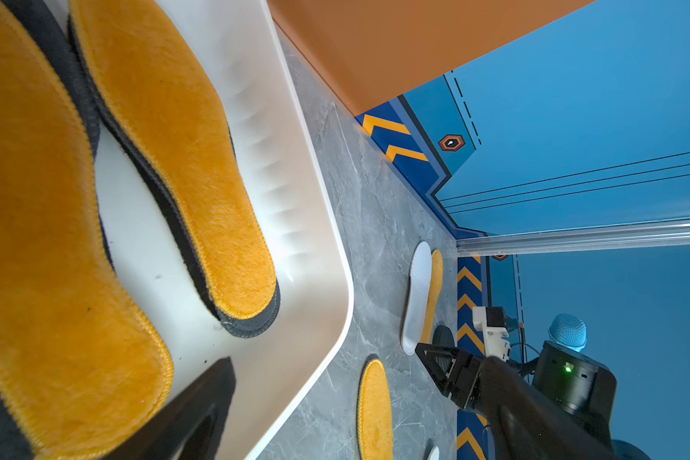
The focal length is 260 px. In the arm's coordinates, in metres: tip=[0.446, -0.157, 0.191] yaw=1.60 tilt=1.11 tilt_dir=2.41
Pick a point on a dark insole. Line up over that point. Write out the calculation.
Dark insole: at (246, 327)
Going straight down, the gripper lands at: (175, 333)
Gap right in the image ≈ 0.043 m
Gap up in the image ≈ 0.001 m
Image right, in the arm's axes = (cos(yaw), sin(yaw)) = (cos(1.60), sin(1.60)) = (-0.029, 1.000)
Image up, in the arm's axes = (-sin(yaw), cos(yaw)) = (-1.000, -0.029)
Move = gap right · image right + gap up · image up = 0.043 · (-0.029, 1.000) + 0.001 · (-1.000, -0.029) = (-0.002, 0.043) m
Goal = tip + move = (0.446, -0.157) + (-0.002, 0.043) = (0.444, -0.114) m
Distance to move = √((-0.002)² + 0.043²) = 0.043 m
Lined up to begin with (within 0.02 m)? 0.043 ≥ 0.02, so no
